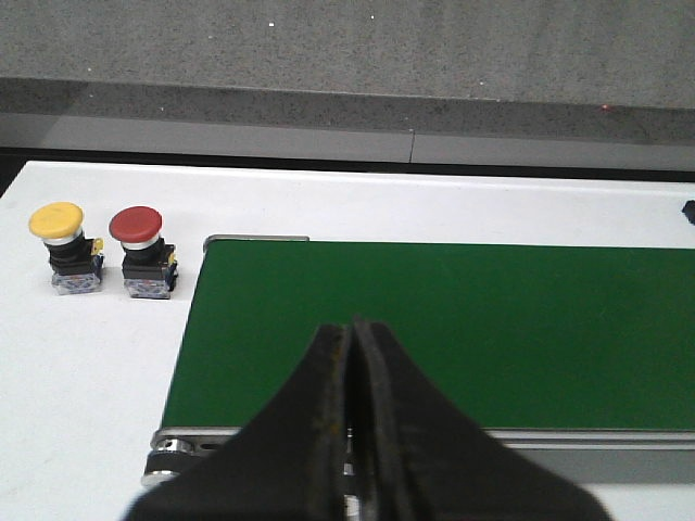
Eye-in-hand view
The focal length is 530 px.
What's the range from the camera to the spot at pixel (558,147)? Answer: The spot at pixel (558,147) sits about 57.2cm away.
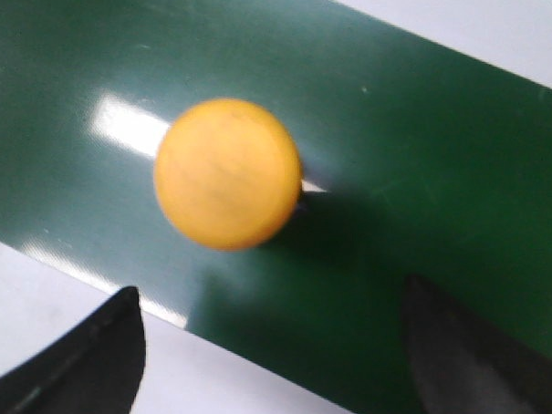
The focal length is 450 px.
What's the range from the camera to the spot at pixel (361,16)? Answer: The spot at pixel (361,16) sits about 18.2cm away.
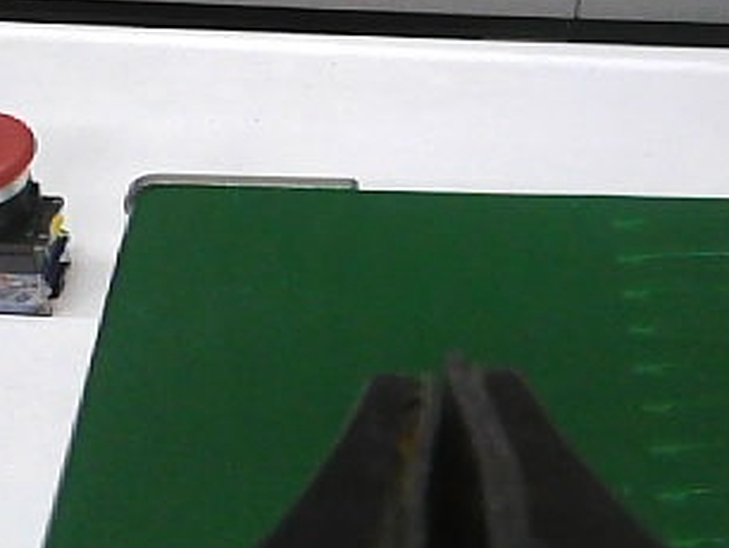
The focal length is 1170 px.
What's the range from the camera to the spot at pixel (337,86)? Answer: The spot at pixel (337,86) sits about 55.2cm away.
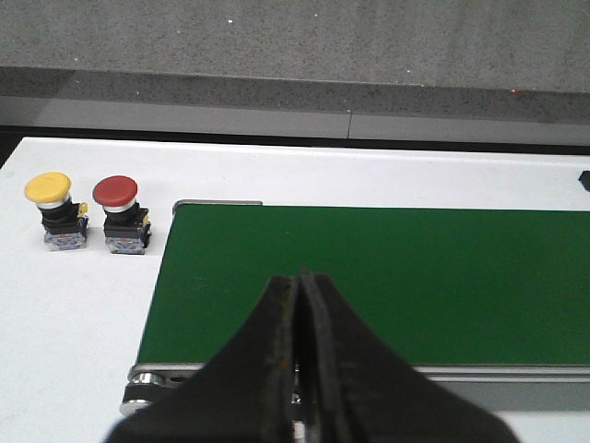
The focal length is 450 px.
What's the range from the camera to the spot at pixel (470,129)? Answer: The spot at pixel (470,129) sits about 57.9cm away.
